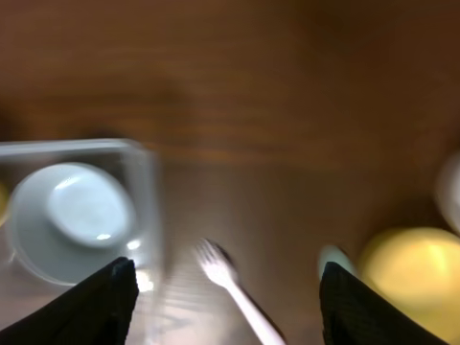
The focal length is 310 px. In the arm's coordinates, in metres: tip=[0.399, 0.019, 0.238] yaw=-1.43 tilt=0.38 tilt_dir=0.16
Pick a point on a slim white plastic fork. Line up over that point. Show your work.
Slim white plastic fork: at (215, 264)
Where the gripper would land: (227, 191)
Gap right in the picture ≈ -0.014 m
Gap up in the picture ≈ -0.082 m
Picture right, in the arm's axes = (cos(yaw), sin(yaw)) = (cos(-1.43), sin(-1.43)) = (0.140, -0.990)
Picture up, in the arm's axes = (-sin(yaw), cos(yaw)) = (0.990, 0.140)
Move = gap right * picture right + gap up * picture up = -0.014 * (0.140, -0.990) + (-0.082) * (0.990, 0.140) = (-0.083, 0.002) m
Target = tip + move = (0.399, 0.019) + (-0.083, 0.002) = (0.316, 0.021) m
Length of the move = sqrt((-0.083)^2 + 0.002^2) = 0.083 m
Lined up already (within 0.02 m)? 0.083 >= 0.02, so no
